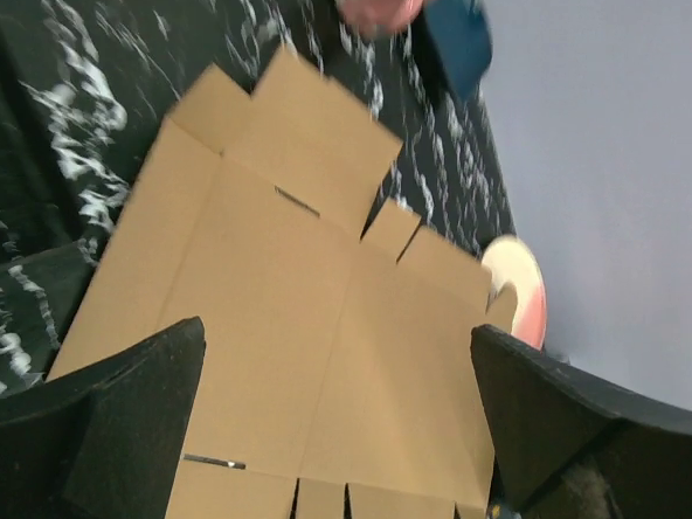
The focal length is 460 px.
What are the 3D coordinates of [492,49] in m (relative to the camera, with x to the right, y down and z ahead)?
(0.243, -0.348, 0.760)

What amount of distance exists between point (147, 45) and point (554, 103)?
0.600 metres

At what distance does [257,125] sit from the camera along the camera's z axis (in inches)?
17.57

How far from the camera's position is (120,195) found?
0.359 m

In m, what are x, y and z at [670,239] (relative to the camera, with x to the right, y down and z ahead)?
(0.475, -0.030, 0.662)

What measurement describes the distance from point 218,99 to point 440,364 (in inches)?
16.06

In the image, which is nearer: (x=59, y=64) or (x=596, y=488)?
(x=596, y=488)

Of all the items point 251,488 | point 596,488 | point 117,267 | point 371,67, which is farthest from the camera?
point 371,67

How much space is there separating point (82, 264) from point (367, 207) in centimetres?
30.4

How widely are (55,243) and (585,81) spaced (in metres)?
0.715

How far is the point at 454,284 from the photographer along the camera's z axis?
61.6 centimetres

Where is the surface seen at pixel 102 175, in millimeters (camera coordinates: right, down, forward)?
(-188, -64, 351)

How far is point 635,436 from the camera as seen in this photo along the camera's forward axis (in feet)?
0.229

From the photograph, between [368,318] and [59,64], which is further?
[368,318]

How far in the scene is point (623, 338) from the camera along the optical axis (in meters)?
0.751

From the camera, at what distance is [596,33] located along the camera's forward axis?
65.5cm

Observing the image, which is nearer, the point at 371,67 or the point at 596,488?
the point at 596,488

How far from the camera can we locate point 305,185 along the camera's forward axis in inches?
18.88

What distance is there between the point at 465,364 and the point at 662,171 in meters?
0.393

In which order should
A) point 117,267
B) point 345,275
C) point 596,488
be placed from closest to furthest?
1. point 596,488
2. point 117,267
3. point 345,275

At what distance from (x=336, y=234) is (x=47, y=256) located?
271mm

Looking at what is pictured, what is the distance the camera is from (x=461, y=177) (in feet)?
2.203

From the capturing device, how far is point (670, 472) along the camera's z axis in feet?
0.207
